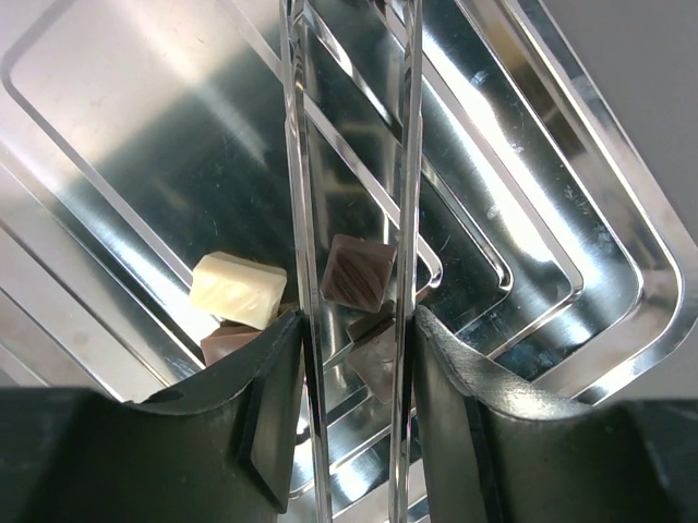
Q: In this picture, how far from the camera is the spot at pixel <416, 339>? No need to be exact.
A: 12 centimeters
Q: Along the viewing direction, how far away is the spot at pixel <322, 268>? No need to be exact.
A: 18 centimeters
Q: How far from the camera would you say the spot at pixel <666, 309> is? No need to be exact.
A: 18 centimeters
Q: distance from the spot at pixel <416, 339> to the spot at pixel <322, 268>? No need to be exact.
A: 7 centimeters
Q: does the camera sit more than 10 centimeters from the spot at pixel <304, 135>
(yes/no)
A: Yes
